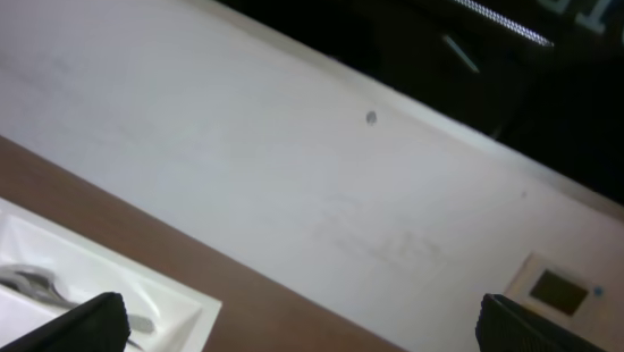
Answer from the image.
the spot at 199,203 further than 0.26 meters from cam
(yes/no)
Yes
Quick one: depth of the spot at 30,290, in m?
Roughly 0.359 meters
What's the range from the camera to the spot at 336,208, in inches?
Roughly 25.0 inches
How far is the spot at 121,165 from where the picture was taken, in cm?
Roughly 64.5 centimeters
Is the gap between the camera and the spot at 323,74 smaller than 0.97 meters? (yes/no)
Yes
